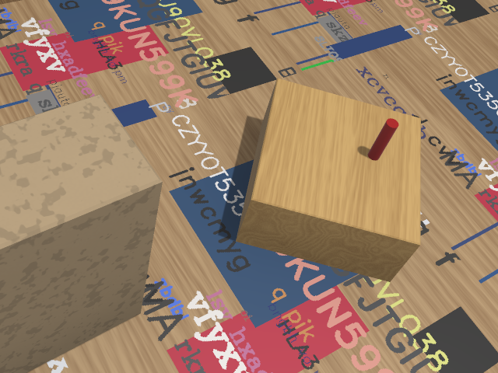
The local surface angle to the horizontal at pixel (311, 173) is 0°.
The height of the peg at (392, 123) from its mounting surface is 2.1 cm.
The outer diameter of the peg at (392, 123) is 0.5 cm.
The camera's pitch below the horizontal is 52°.
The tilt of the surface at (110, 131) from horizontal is 0°.
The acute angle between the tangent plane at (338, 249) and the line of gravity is 0°.
